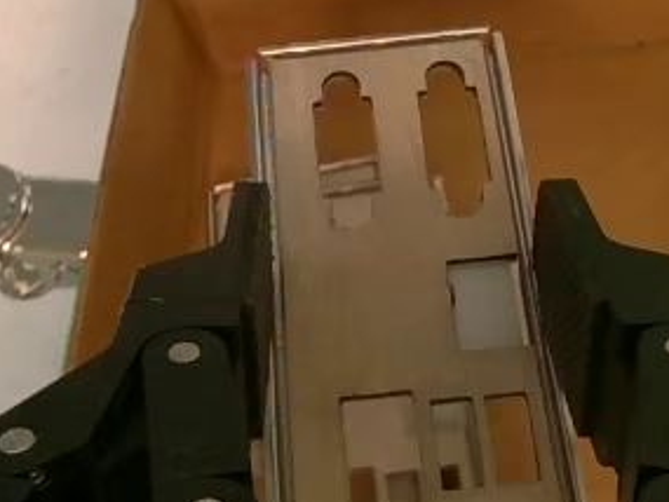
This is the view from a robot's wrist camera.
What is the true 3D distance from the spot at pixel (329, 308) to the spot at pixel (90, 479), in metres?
0.062
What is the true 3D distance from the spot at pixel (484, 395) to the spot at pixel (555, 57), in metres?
0.137
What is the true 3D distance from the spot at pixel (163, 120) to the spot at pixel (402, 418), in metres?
0.119
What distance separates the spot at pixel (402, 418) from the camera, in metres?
0.158
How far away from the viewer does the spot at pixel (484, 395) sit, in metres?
0.158
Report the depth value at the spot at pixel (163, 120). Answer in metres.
0.249
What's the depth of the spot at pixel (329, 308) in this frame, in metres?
0.165
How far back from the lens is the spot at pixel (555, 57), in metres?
0.268
